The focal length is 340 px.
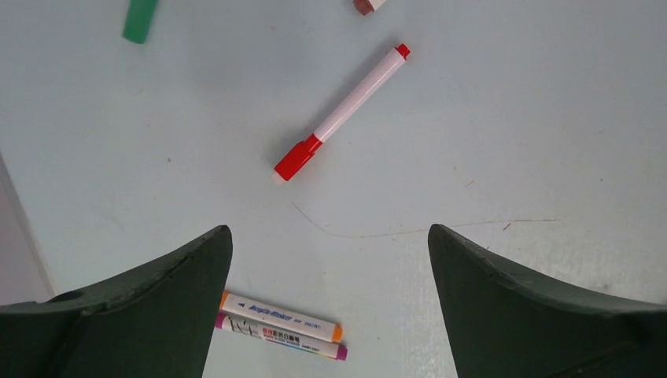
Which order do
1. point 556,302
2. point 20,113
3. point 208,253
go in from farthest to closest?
point 20,113 → point 208,253 → point 556,302

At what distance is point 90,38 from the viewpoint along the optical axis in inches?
8.57

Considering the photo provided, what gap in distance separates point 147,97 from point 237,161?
0.073 m

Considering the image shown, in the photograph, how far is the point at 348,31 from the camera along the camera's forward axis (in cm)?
19.2

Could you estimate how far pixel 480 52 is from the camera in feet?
0.605

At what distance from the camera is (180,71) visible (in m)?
0.215

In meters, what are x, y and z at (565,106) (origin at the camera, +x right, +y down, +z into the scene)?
(0.127, -0.046, 0.186)

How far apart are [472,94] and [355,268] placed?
0.450ft

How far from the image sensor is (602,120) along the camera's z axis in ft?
0.608

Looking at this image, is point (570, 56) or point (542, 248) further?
point (542, 248)

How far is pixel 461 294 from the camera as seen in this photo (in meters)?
0.109

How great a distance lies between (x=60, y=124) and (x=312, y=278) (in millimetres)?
214

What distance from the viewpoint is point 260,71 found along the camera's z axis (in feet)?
0.679

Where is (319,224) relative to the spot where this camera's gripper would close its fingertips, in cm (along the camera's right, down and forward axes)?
(-0.9, 0.6, 8.5)

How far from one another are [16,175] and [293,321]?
246 mm

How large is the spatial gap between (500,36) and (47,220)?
0.354 metres

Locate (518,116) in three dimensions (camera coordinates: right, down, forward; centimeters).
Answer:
(10.4, -4.2, 19.1)

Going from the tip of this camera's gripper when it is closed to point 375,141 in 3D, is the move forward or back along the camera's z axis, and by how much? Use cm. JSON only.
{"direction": "forward", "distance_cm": 6.0}

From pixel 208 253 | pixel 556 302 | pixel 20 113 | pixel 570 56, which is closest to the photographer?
pixel 556 302

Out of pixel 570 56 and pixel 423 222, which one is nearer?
pixel 570 56

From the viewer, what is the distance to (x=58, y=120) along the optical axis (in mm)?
242

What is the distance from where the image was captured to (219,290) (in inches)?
5.13

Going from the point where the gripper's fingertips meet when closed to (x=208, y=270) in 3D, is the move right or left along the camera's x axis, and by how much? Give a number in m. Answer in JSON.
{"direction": "left", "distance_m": 0.042}

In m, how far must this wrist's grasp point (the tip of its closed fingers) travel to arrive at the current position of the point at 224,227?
0.045

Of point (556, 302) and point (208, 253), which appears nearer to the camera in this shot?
point (556, 302)

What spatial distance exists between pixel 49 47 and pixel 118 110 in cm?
5.9

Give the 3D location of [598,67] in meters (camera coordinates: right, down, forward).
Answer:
(0.139, -0.065, 0.178)
